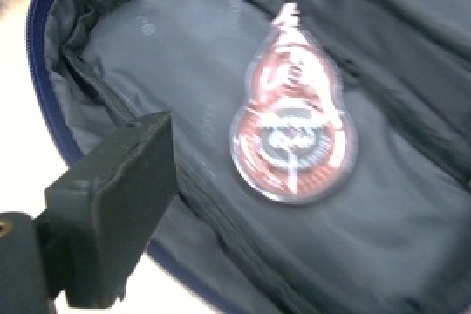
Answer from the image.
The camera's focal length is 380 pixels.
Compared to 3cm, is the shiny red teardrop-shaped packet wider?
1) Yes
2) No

1) Yes

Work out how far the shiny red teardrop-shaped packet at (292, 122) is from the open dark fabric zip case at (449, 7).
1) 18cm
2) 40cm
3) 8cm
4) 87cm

3) 8cm

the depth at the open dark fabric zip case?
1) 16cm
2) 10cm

1) 16cm

